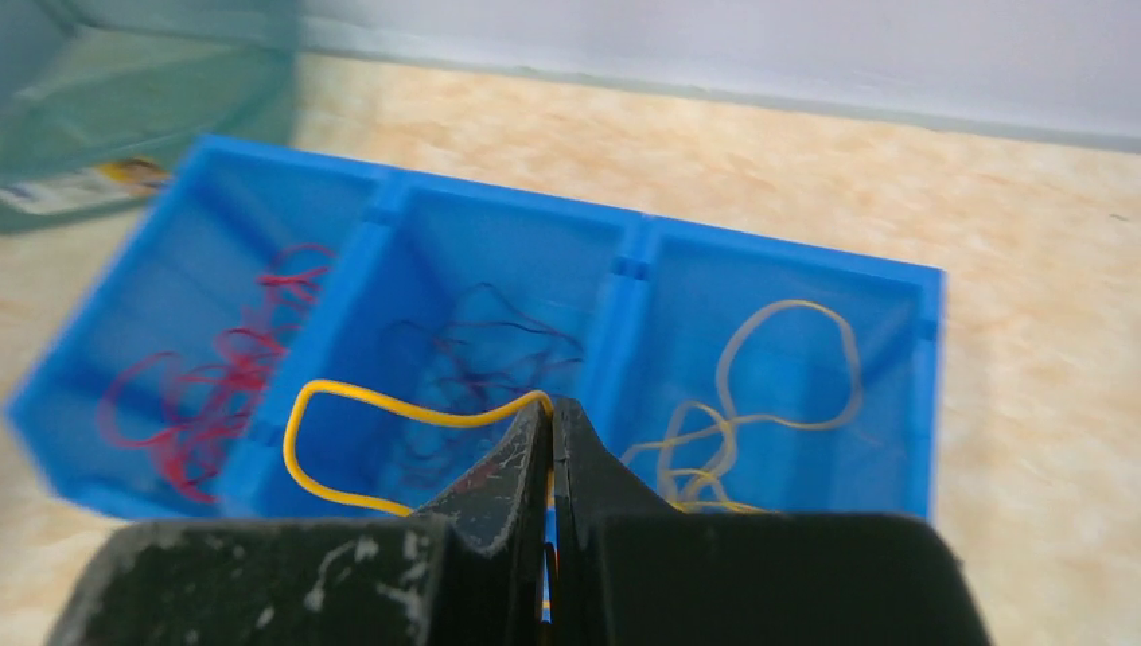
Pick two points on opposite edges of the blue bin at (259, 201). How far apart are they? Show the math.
Physical size: about 24.3 cm
Edge pixels: (90, 508), (271, 147)
Size in pixels = sqrt((271 - 90)^2 + (508 - 147)^2) = 404 px
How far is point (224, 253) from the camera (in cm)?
41.2
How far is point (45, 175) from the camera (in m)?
0.439
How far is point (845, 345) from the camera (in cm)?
34.6
